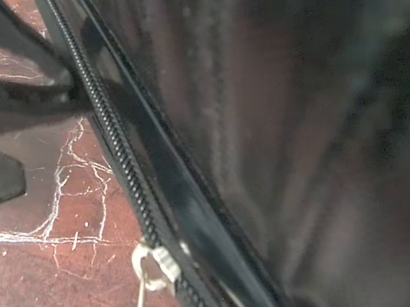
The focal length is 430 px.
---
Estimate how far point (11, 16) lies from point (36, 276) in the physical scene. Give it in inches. Around 5.7 inches, point to point.
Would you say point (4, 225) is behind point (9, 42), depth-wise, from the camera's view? Yes.
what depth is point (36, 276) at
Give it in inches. Somewhere near 8.8 inches.
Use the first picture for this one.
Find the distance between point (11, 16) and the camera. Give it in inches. Close to 5.0 inches.
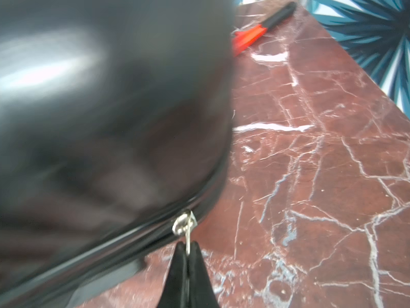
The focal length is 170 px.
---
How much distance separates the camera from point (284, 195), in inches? Its depth is about 9.0 inches.
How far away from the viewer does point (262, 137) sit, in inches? Roughly 10.5 inches from the viewpoint.
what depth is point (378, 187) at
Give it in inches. 9.2 inches or so.
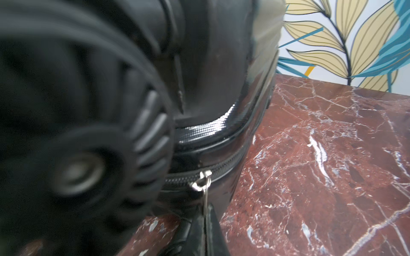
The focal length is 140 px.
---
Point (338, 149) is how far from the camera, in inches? Depth: 10.1 inches.
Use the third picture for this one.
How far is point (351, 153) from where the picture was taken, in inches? 9.7 inches or so.
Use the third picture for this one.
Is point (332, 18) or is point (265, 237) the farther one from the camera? Point (332, 18) lies farther out.
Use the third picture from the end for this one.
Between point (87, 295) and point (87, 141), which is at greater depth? The more distant is point (87, 141).
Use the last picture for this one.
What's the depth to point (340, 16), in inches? Close to 17.0 inches.
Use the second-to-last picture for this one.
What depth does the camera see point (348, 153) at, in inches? 10.0 inches or so.
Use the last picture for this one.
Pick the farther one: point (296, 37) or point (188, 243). My answer is point (296, 37).
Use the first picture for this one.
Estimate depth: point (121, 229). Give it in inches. Somewhere near 9.1 inches.
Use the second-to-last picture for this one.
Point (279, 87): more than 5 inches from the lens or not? Yes.
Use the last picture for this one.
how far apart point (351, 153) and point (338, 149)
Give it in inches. It's about 0.7 inches.
